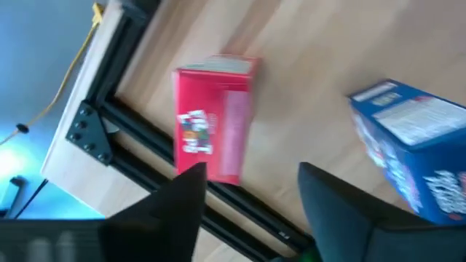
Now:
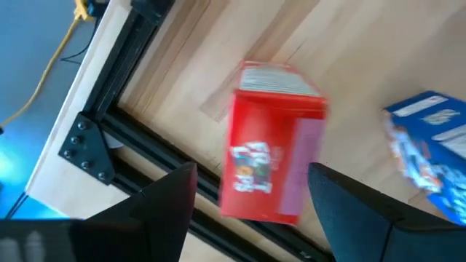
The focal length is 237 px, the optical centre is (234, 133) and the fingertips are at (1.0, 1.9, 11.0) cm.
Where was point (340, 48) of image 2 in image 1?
[304, 42]
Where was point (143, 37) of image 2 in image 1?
[132, 36]
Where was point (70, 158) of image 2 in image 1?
[75, 141]
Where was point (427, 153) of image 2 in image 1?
[372, 132]
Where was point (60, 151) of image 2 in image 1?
[67, 135]
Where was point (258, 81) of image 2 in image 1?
[204, 63]
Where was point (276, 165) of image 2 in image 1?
[214, 130]
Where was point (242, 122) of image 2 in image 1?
[183, 94]
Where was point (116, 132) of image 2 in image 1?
[114, 118]
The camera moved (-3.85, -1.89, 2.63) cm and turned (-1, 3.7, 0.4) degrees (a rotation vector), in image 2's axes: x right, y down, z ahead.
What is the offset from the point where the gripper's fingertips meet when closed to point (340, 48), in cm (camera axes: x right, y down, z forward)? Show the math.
Same point in image 1: (304, 42)
Lens distortion: small
With the camera's turn undone = (304, 42) rotated by (1, -3.7, -0.4) degrees = (287, 38)
Parallax in x = 287 - 340 = -53 px
Pixels from centre = 287 - 234 = 53 px
Depth = (focal length * move right - pixels from centre * move ahead) / parallax = (237 * (-3.85) - 53 * 2.63) / (-53) = (-912.45 - 139.39) / (-53) = -1051.84 / (-53) = 19.8 cm
Right of the camera = (x - centre x) * depth / focal length = (340 - 234) * 19.8 / 237 = 8.9 cm
Down from the camera = (y - centre y) * depth / focal length = (48 - 133) * 19.8 / 237 = -7.1 cm
Offset = (right, down, depth) - fingertips = (8.9, -7.1, 19.8) - (1.0, 1.9, 11.0) = (7.9, -9.0, 8.8) cm
Between the fingers? no
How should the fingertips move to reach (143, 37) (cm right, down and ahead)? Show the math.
Same point in image 1: (132, 36)
Lens distortion: small
With the camera's turn undone = (132, 36) rotated by (1, -3.7, -0.4) degrees = (112, 29)
Parallax in x = 112 - 143 = -31 px
Pixels from centre = 112 - 234 = -122 px
Depth = (focal length * move right - pixels from centre * move ahead) / parallax = (237 * (-3.85) - (-122) * 2.63) / (-31) = (-912.45 - (-320.86)) / (-31) = -591.59 / (-31) = 19.1 cm
Right of the camera = (x - centre x) * depth / focal length = (143 - 234) * 19.1 / 237 = -7.3 cm
Down from the camera = (y - centre y) * depth / focal length = (37 - 133) * 19.1 / 237 = -7.7 cm
Offset = (right, down, depth) - fingertips = (-7.3, -7.7, 19.1) - (1.0, 1.9, 11.0) = (-8.3, -9.6, 8.1) cm
Between the fingers? no
